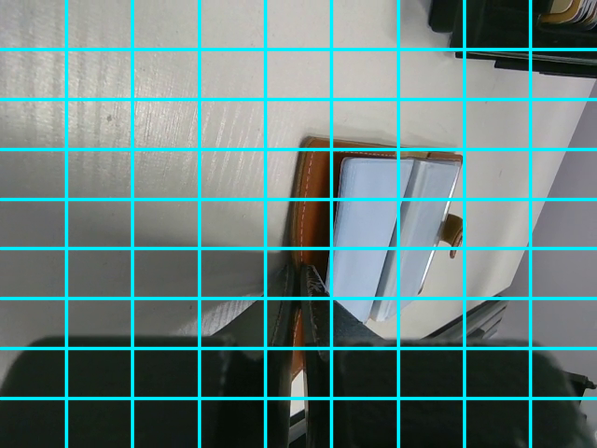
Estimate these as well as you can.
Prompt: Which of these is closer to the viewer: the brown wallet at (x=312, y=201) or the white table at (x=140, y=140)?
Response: white table

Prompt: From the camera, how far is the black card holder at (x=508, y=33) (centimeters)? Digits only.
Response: 15

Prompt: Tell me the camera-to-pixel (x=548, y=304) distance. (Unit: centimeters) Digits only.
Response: 70

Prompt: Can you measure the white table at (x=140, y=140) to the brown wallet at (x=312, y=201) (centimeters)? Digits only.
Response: 7

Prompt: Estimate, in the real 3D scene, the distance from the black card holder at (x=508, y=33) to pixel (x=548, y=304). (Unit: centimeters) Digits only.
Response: 70

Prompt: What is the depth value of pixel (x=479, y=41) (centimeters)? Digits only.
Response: 15

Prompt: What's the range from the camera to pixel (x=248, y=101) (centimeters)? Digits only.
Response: 11

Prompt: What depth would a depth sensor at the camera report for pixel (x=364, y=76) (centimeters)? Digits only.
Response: 15

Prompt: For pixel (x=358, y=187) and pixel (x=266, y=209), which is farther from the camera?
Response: pixel (x=358, y=187)

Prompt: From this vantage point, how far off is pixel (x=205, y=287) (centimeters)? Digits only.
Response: 12

